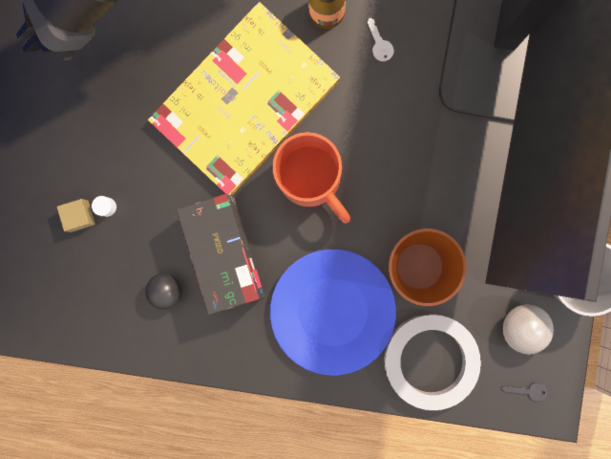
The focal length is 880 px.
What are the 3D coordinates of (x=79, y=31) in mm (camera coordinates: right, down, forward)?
(-225, -198, 878)

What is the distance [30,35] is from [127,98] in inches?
6.22

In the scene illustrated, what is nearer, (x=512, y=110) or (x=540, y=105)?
(x=540, y=105)

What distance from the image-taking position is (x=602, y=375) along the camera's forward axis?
1.736m

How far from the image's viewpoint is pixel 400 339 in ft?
3.357

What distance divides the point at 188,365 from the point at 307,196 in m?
0.248

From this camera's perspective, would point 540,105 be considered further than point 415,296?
No

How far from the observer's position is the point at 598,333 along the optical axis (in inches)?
70.09

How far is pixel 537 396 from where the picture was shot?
3.404 feet

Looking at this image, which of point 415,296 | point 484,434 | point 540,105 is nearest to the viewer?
point 540,105

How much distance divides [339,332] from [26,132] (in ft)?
1.473

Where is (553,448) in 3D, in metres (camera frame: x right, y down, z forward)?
(0.500, 0.440, 1.775)

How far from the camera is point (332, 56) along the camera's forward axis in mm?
1060

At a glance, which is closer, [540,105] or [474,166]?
[540,105]

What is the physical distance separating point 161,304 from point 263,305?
0.122 meters

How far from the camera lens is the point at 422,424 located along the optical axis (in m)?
1.784

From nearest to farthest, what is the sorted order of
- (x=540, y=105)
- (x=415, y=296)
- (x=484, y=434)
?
(x=540, y=105) < (x=415, y=296) < (x=484, y=434)

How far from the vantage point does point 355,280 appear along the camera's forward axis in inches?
41.12

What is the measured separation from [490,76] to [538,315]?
287mm

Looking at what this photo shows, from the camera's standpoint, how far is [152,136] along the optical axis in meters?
1.063

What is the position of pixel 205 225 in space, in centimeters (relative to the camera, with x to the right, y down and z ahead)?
(-11.1, -0.5, 98.1)

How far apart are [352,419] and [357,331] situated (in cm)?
78.9

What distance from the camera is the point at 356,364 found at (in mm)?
1032
